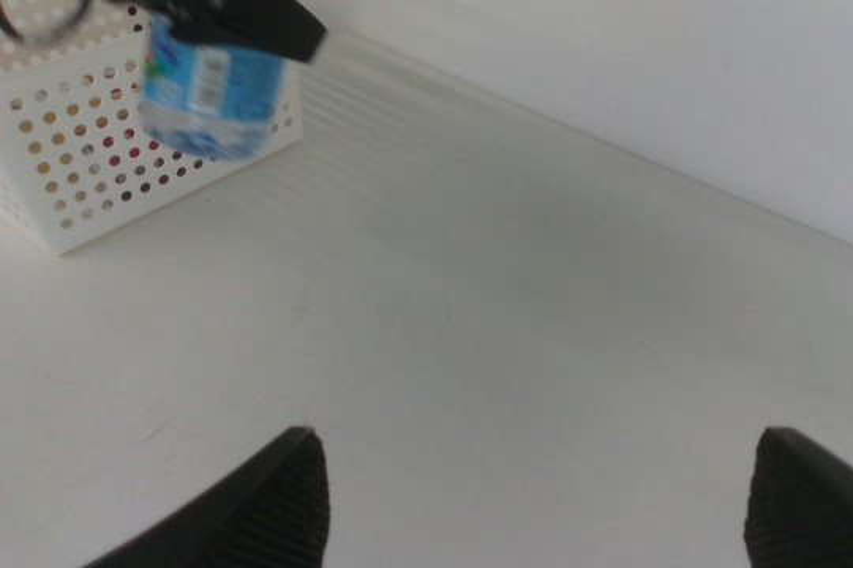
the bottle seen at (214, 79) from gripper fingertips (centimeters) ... 29.5
